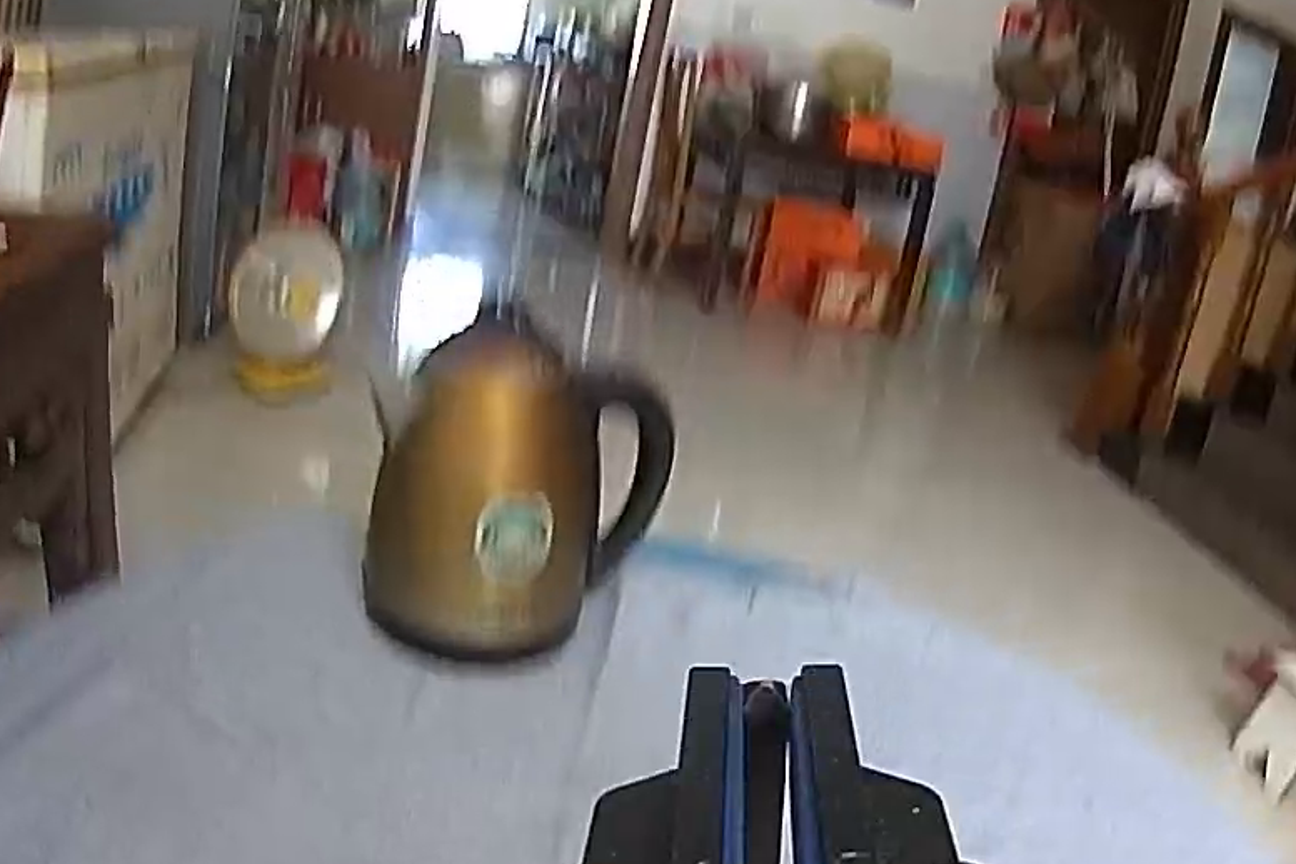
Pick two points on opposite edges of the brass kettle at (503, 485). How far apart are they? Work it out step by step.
Real span ≈ 22.3 cm
Edges: (414, 647), (571, 364)
Apparent span = √((571 - 414)² + (647 - 364)²) = 324 px
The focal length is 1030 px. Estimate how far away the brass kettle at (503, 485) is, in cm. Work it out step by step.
Depth = focal length · real span / apparent span = 1030 · 22.3 / 324 = 70.9 cm
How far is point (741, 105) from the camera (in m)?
4.131
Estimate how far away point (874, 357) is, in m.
4.002
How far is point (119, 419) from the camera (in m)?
1.971
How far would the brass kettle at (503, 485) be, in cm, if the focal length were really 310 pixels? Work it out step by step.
Depth = focal length · real span / apparent span = 310 · 22.3 / 324 = 21.3 cm
